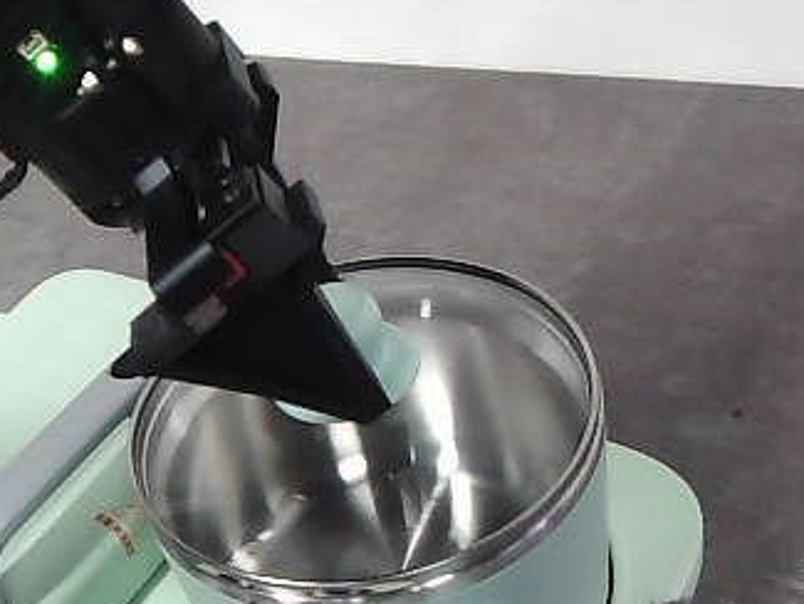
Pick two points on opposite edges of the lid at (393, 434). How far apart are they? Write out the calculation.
Actual span ≈ 15.2 cm
Endpoints: (182, 563), (575, 324)
Span in pixels = √((575 − 182)² + (563 − 324)²) = 460 px
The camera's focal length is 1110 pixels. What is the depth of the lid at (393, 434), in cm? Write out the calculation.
Distance = focal length × actual span ÷ span in pixels = 1110 × 15.2 ÷ 460 = 36.7 cm
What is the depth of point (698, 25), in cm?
72.8
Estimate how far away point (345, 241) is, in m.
0.71
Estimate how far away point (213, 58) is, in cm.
30.3
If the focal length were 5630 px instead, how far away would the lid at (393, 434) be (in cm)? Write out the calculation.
Distance = focal length × actual span ÷ span in pixels = 5630 × 15.2 ÷ 460 = 186.0 cm
